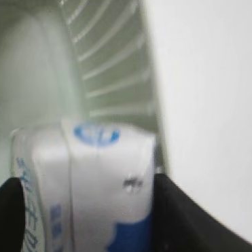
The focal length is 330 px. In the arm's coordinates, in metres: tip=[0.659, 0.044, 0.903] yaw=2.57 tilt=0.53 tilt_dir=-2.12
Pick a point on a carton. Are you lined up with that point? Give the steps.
Carton: at (86, 208)
Going straight down, the gripper lands at: (87, 204)
Error right in the image ≈ -0.001 m
Error up in the image ≈ 0.001 m
Image right, in the arm's axes = (cos(yaw), sin(yaw)) = (cos(2.57), sin(2.57)) = (-0.841, 0.541)
Image up, in the arm's axes = (-sin(yaw), cos(yaw)) = (-0.541, -0.841)
Move = error right · image right + error up · image up = -0.001 · (-0.841, 0.541) + 0.001 · (-0.541, -0.841) = (0.000, -0.001) m
Goal = tip + move = (0.659, 0.044) + (0.000, -0.001) = (0.659, 0.043) m
Distance to move = √(0.000² + (-0.001)²) = 0.001 m
Lined up (within 0.02 m)? 0.001 < 0.02, so yes
